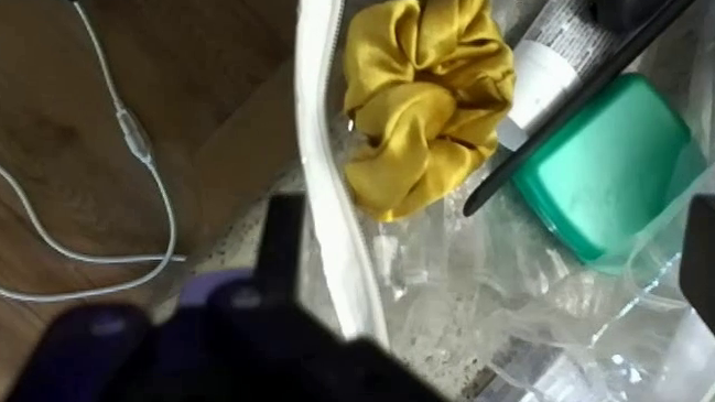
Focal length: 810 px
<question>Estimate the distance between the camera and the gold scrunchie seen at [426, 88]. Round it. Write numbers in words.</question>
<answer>Twenty-eight centimetres</answer>
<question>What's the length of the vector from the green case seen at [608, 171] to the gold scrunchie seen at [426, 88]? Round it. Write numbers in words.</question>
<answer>Thirteen centimetres</answer>
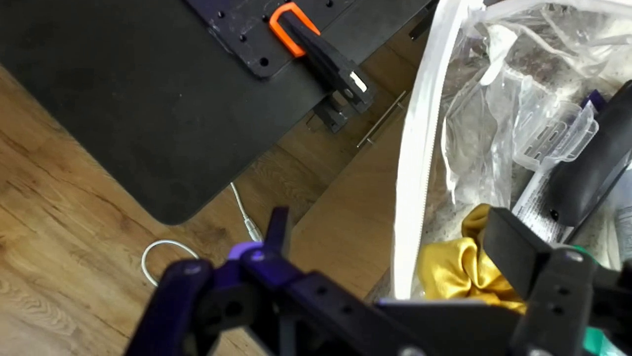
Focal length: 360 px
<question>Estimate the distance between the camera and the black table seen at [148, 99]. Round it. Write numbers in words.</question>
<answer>Thirty centimetres</answer>
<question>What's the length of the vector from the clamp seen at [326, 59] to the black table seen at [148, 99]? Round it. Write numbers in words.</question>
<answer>Fifteen centimetres</answer>
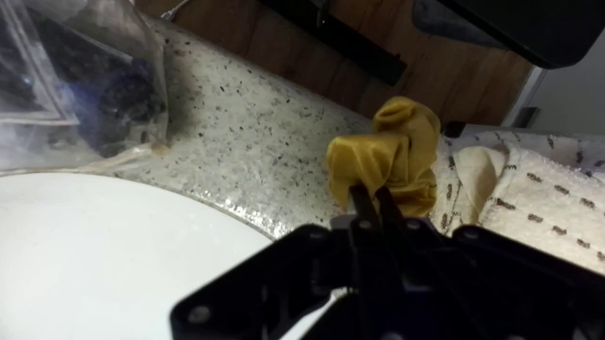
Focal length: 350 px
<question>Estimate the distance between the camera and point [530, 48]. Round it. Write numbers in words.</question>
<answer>Twenty-six centimetres</answer>
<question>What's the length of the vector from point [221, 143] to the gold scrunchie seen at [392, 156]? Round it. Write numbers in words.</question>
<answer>Twelve centimetres</answer>
